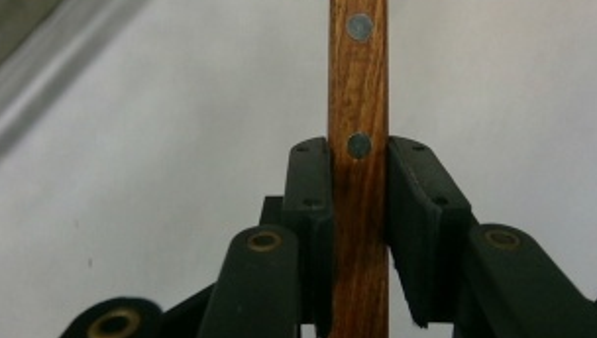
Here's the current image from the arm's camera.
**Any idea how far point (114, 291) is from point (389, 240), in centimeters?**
11.9

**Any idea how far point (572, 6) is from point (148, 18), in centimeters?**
17.9

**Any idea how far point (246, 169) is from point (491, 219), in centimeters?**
9.9

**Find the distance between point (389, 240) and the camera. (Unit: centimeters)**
8.8

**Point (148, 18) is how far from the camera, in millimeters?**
171

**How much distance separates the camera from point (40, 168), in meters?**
0.166

